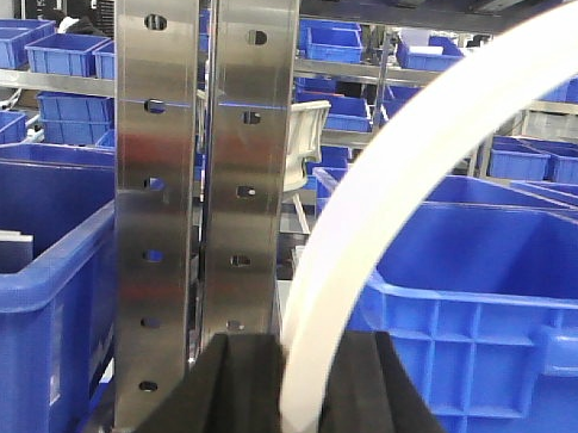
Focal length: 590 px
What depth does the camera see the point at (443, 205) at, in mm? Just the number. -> 791
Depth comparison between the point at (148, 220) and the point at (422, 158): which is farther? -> point at (148, 220)
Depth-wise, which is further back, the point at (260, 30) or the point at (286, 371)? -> point at (260, 30)
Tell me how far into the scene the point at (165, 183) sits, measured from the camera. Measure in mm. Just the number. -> 353
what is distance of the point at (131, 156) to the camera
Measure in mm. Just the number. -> 347
